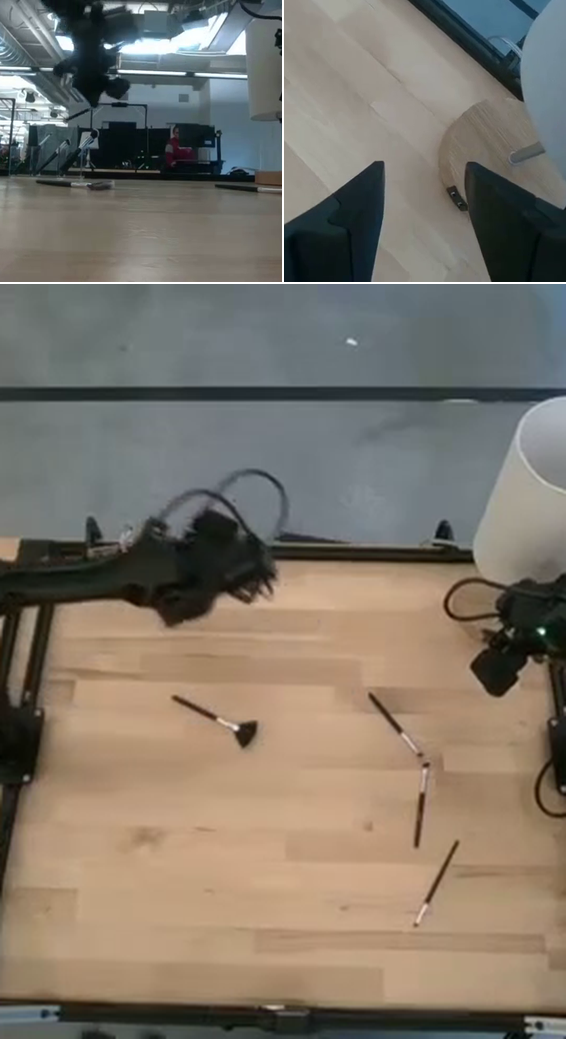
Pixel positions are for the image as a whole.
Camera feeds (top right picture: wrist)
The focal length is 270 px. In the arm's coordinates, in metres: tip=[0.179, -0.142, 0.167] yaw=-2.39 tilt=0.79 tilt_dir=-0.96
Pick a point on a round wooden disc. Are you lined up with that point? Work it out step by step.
Round wooden disc: pixel (476, 150)
Where the gripper would land if lowered straight down: (388, 221)
Offset right in the picture ~ 0.084 m
Offset up in the picture ~ 0.067 m
Picture right, in the arm's axes = (cos(yaw), sin(yaw)) = (cos(-2.39), sin(-2.39)) = (-0.731, -0.683)
Picture up, in the arm's axes = (-sin(yaw), cos(yaw)) = (0.683, -0.731)
Move = offset right * picture right + offset up * picture up = 0.084 * (-0.731, -0.683) + 0.067 * (0.683, -0.731) = (-0.016, -0.106) m
Goal = tip + move = (0.179, -0.142) + (-0.016, -0.106) = (0.163, -0.248) m
Length of the move = sqrt((-0.016)**2 + (-0.106)**2) = 0.107 m
Lined up (within 0.02 m)? 0.107 >= 0.02, so no
